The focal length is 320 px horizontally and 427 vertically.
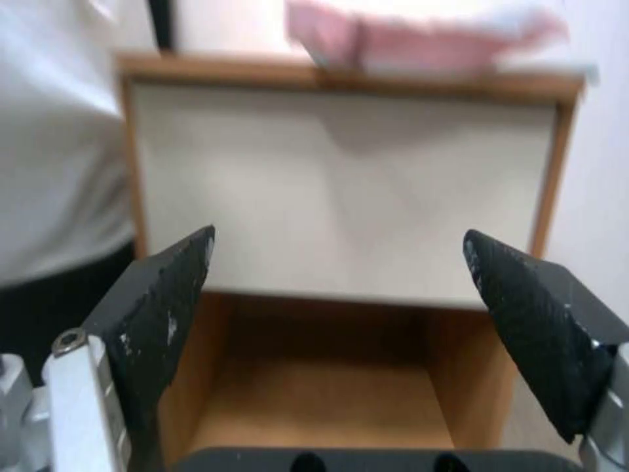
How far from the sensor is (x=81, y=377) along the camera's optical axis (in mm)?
65

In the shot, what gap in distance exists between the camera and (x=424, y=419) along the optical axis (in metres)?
0.483

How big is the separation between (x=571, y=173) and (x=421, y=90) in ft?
1.680

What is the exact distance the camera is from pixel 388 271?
285mm

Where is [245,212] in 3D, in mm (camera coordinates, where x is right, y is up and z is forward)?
(-60, 14, 275)

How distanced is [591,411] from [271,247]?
23.3 cm

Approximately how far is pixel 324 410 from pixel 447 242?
0.306 metres

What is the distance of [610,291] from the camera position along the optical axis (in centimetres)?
61.8

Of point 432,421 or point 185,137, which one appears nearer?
point 185,137

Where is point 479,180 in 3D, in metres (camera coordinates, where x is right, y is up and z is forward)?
(0.135, 0.033, 0.262)

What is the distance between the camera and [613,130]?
55.1 centimetres

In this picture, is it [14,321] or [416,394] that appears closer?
[14,321]

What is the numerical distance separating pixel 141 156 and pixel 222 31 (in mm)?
353

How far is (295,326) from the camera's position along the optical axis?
0.635m

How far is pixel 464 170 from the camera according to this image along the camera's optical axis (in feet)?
0.852

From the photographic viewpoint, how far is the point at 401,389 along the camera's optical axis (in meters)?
0.527

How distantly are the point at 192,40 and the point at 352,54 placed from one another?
451 millimetres

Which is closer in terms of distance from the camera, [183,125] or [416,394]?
[183,125]

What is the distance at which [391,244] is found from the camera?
278 mm

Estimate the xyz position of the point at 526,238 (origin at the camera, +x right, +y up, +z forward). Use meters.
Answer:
(0.183, -0.003, 0.276)

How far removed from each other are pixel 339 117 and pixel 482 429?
319 mm
